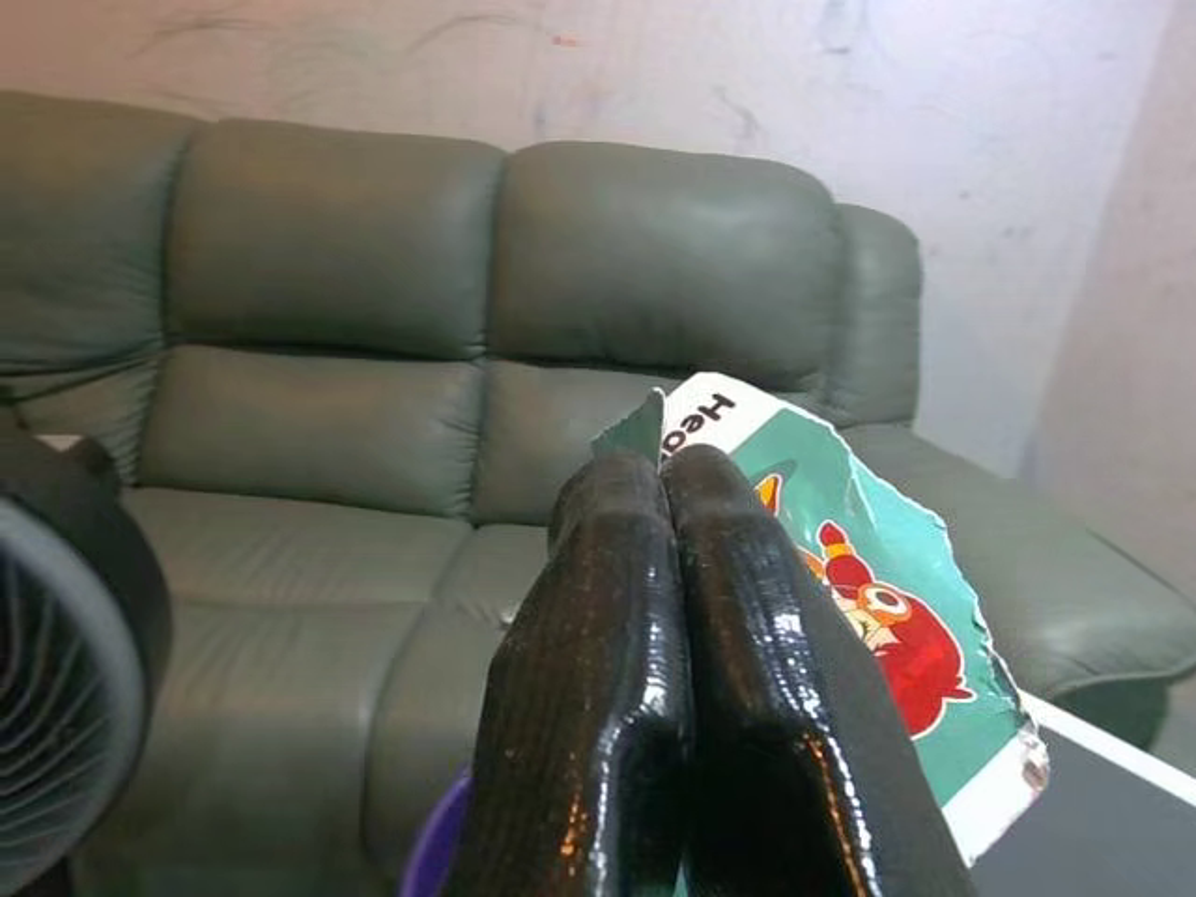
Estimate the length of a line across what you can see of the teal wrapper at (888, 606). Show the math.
True span ≈ 8.4 cm
Opposite edges: (717, 377), (1033, 799)
Span in the image = √((1033 - 717)² + (799 - 377)²) = 527 px
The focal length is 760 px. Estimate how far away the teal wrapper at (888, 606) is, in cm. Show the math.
Depth = focal length · true span / span in the image = 760 · 8.4 / 527 = 12.1 cm
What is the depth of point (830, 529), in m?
0.130
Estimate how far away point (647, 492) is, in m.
0.082
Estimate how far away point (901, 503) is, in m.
0.137
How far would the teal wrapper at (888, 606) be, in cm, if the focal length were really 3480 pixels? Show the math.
Depth = focal length · true span / span in the image = 3480 · 8.4 / 527 = 55.5 cm
